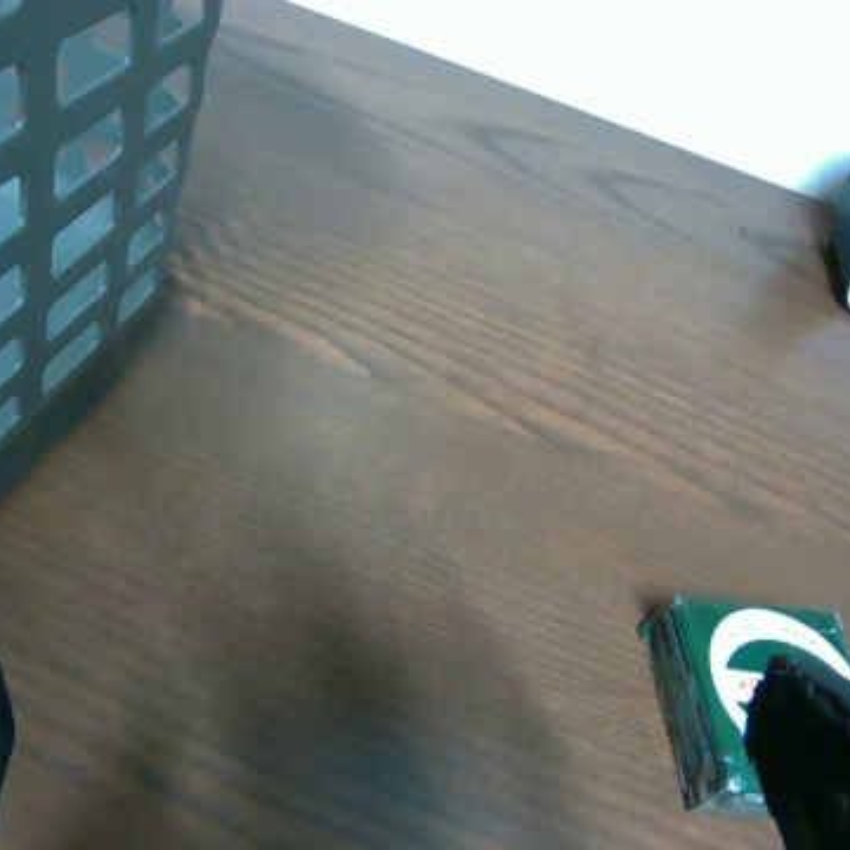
[INFO] the green box @ column 714, row 638 forward distance from tips along the tool axis: 0.121 metres.
[INFO] fingertip-to-green box @ column 714, row 638 lateral offset: Right by 0.109 metres.
